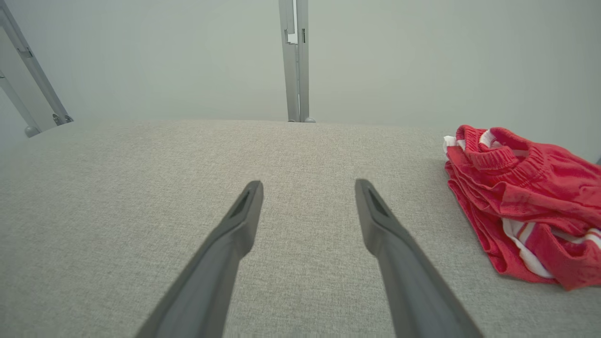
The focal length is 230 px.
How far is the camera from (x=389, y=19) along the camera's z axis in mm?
489

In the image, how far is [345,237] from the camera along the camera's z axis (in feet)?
0.722

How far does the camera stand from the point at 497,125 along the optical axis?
57.5 centimetres

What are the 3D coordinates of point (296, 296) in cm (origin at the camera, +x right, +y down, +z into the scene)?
(-0.3, 10.2, 18.2)

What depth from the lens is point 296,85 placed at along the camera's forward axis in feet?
1.956

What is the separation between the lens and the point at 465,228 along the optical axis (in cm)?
22.5

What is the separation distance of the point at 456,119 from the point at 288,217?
0.571 meters

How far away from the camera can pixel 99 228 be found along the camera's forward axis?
0.238 metres

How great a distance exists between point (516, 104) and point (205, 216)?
72.4 cm

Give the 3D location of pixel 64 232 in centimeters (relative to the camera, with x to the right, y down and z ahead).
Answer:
(-25.0, 6.9, 23.5)

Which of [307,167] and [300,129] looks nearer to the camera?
[307,167]

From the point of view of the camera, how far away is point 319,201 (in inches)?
10.17

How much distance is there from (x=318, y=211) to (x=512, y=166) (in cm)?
17.6

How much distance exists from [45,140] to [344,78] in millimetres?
646

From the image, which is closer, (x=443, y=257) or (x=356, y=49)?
(x=443, y=257)

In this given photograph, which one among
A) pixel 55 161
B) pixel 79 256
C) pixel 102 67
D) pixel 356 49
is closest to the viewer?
pixel 79 256

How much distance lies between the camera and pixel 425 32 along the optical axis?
0.492m

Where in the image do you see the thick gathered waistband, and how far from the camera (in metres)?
(497,157), 0.194 metres
